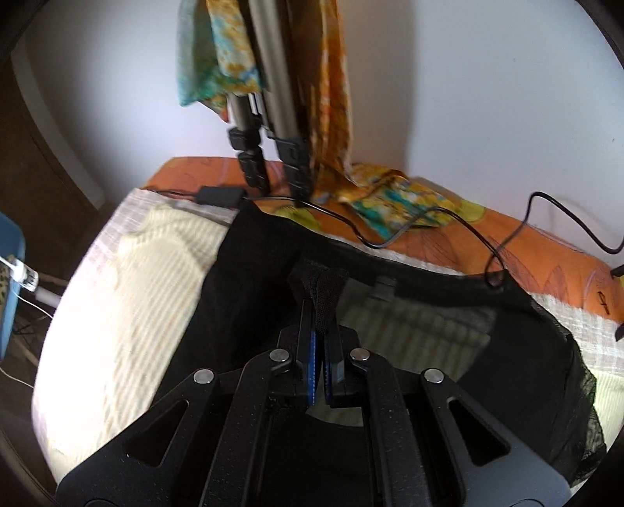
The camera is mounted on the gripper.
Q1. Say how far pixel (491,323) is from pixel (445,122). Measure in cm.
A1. 13.4 centimeters

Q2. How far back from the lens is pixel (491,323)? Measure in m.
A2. 0.108 meters

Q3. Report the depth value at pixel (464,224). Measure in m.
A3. 0.151 meters

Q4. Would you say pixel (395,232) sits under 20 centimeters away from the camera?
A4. yes

